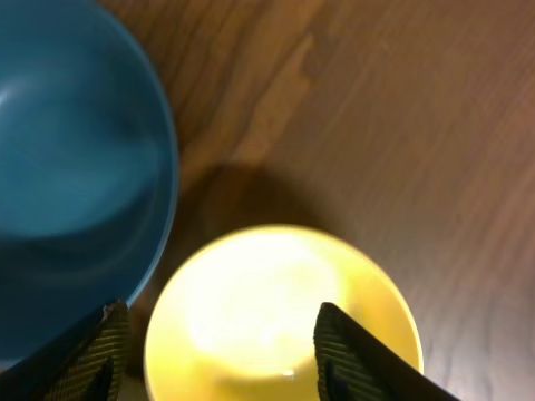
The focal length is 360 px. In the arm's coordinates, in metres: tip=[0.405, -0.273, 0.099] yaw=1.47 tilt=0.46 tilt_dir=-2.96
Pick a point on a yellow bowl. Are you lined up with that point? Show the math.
Yellow bowl: at (229, 352)
Going straight down, the gripper lands at: (243, 265)
Error right in the picture: about -0.008 m
Error up in the picture: about -0.050 m
Picture right, in the arm's axes = (cos(yaw), sin(yaw)) = (cos(1.47), sin(1.47)) = (0.101, 0.995)
Picture up, in the arm's axes = (-sin(yaw), cos(yaw)) = (-0.995, 0.101)
Move = error right * picture right + error up * picture up = -0.008 * (0.101, 0.995) + (-0.050) * (-0.995, 0.101) = (0.049, -0.013) m
Goal = tip + move = (0.405, -0.273) + (0.049, -0.013) = (0.454, -0.286) m
Distance to move = sqrt(0.049^2 + (-0.013)^2) = 0.051 m
Lined up (within 0.02 m)? 0.051 >= 0.02, so no
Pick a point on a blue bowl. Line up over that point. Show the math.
Blue bowl: at (21, 157)
Going straight down, the gripper lands at: (243, 265)
Error right in the picture: about -0.135 m
Error up in the picture: about 0.060 m
Picture right, in the arm's axes = (cos(yaw), sin(yaw)) = (cos(1.47), sin(1.47)) = (0.101, 0.995)
Picture up, in the arm's axes = (-sin(yaw), cos(yaw)) = (-0.995, 0.101)
Move = error right * picture right + error up * picture up = -0.135 * (0.101, 0.995) + 0.060 * (-0.995, 0.101) = (-0.073, -0.128) m
Goal = tip + move = (0.405, -0.273) + (-0.073, -0.128) = (0.332, -0.401) m
Distance to move = sqrt((-0.073)^2 + (-0.128)^2) = 0.147 m
Lined up before the move (within 0.02 m)? 0.147 >= 0.02, so no
